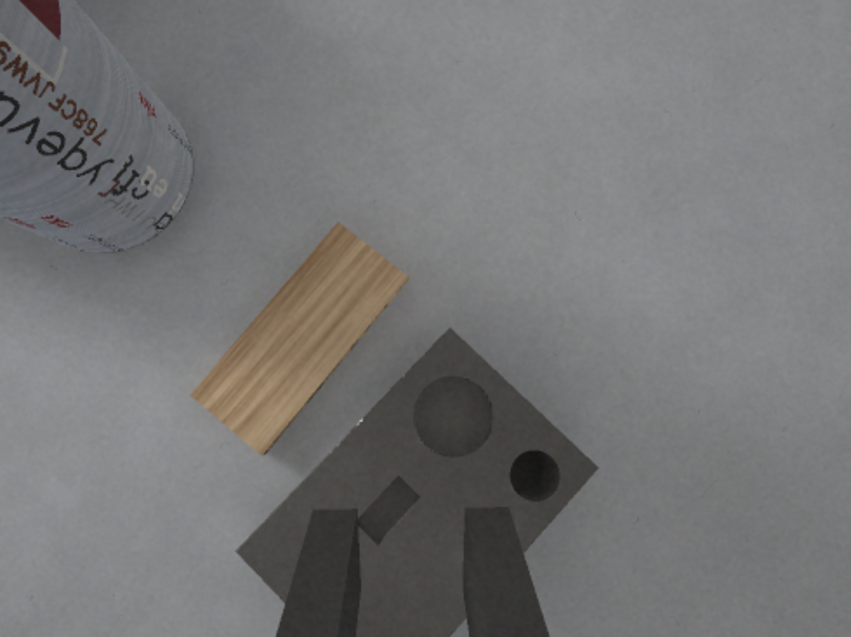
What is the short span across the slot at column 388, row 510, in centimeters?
Approx. 1 cm.
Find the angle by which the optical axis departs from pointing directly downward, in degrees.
Approx. 9 deg.
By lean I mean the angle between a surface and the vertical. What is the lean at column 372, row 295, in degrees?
Approx. 90 deg.
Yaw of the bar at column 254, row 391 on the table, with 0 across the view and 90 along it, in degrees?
Approx. 52 deg.
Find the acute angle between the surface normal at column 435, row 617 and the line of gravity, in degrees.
Approx. 0 deg.
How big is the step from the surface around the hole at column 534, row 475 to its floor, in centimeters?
Approx. 2 cm.
